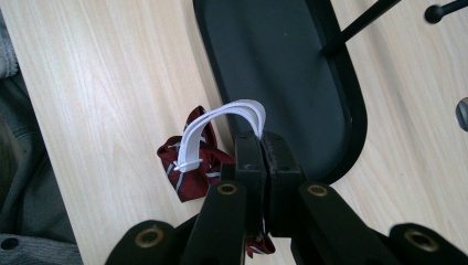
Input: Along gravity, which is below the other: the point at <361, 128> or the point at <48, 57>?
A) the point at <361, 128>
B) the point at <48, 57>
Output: B
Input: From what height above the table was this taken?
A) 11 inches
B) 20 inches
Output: A
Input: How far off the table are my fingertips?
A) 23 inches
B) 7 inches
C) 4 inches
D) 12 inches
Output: B
